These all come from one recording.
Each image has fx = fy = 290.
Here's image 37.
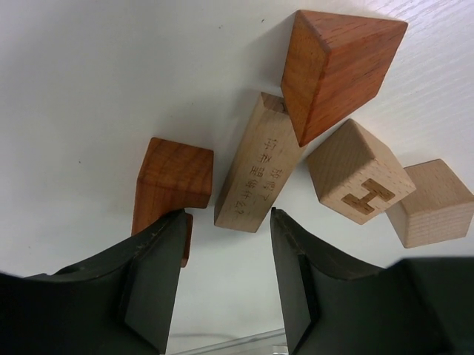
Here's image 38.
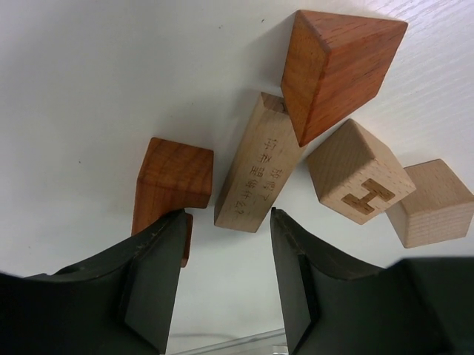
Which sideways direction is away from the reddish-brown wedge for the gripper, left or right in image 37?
left

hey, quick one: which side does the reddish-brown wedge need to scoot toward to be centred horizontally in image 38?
left

